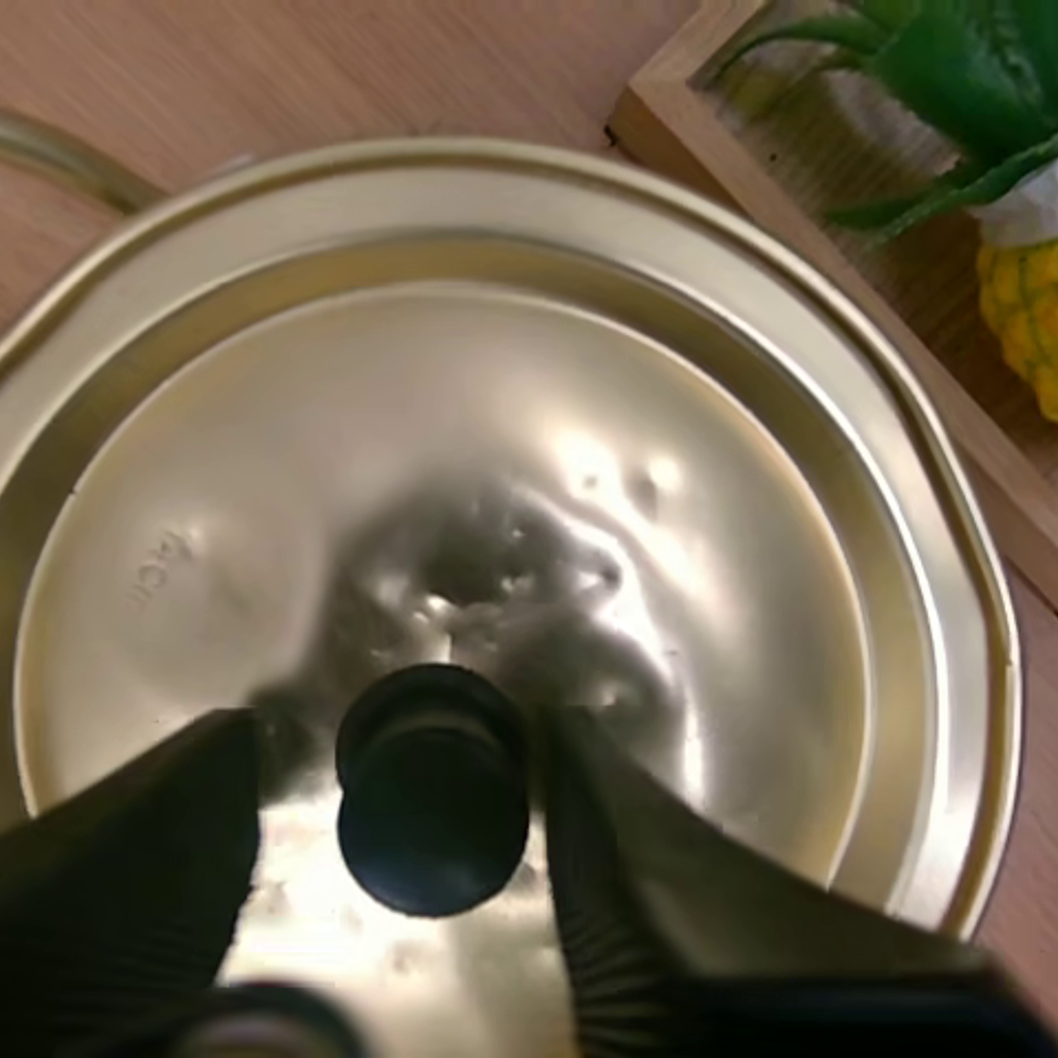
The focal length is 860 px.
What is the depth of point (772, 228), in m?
0.168
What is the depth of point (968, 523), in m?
0.123
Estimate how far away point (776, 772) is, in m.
0.130
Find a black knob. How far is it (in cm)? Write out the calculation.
Location: (428, 796)
Edge pixels: (342, 791), (530, 791)
Size in pixels = 530 − 342 = 188 px
Real size ≈ 2.1 cm
Distance from the camera = focal length × real size ÷ size in pixels = 860 × 2.1 ÷ 188 = 9.6 cm
